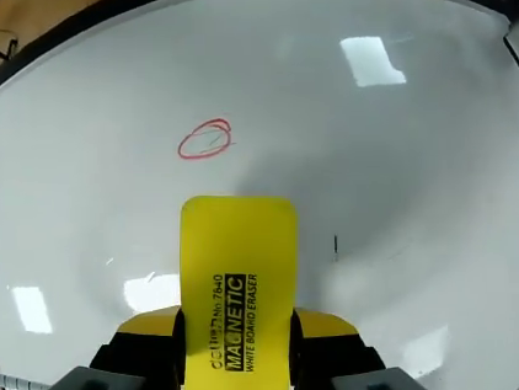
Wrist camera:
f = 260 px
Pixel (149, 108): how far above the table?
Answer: 0.0 cm
